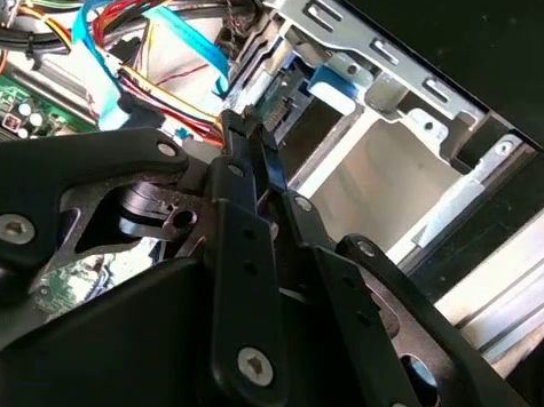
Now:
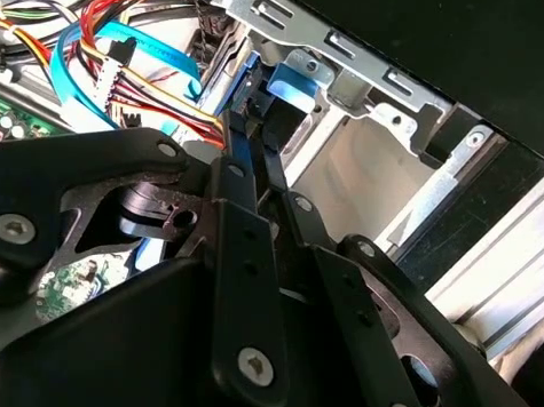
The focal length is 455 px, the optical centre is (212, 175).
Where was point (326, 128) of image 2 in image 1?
[360, 130]
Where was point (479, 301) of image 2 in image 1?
[476, 308]
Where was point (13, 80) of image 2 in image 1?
[34, 68]
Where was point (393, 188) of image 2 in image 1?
[414, 192]
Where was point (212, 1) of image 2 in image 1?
[264, 1]
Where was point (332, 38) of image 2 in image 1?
[377, 43]
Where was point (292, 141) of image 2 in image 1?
[325, 141]
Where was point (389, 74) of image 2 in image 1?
[428, 81]
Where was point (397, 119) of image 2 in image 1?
[429, 125]
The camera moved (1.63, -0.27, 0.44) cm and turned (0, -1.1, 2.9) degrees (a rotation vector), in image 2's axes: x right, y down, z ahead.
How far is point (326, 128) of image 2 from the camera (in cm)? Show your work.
Match in image 1: (360, 130)
Lens distortion: small
Corrected for the turn = (360, 130) rotated by (0, 1.1, -2.9) degrees = (367, 122)
Disparity in x = 367 - 326 = 41 px
Pixels from centre = 367 - 212 = 155 px
Depth = (focal length * move right - pixels from centre * move ahead) / disparity = (455 * 1.63 - 155 * 0.44) / 41 = (741.65 - 68.2) / 41 = 673.45 / 41 = 16.4 cm
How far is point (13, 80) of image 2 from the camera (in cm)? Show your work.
Match in image 1: (34, 68)
Lens distortion: small
Corrected for the turn = (34, 68) rotated by (0, 1.1, -2.9) degrees = (39, 78)
Disparity in x = 39 - 13 = 26 px
Pixels from centre = 39 - 212 = -173 px
Depth = (focal length * move right - pixels from centre * move ahead) / disparity = (455 * 1.63 - (-173) * 0.44) / 26 = (741.65 - (-76.12)) / 26 = 817.77 / 26 = 31.5 cm
